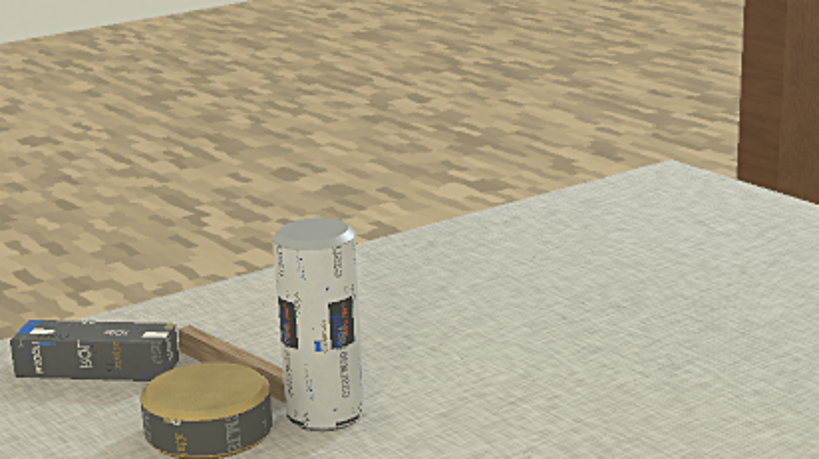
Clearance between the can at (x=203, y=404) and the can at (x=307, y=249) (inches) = 0.4 inches
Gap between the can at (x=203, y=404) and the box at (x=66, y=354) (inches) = 2.1 inches
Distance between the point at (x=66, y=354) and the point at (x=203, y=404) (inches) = 6.7 inches
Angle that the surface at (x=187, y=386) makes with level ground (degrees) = 0°
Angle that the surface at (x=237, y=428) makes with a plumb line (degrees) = 0°
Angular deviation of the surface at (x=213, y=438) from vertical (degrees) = 0°
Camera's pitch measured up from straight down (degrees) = 71°
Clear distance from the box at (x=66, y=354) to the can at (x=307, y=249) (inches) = 4.3 inches
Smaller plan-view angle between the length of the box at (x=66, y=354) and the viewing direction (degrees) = 80°
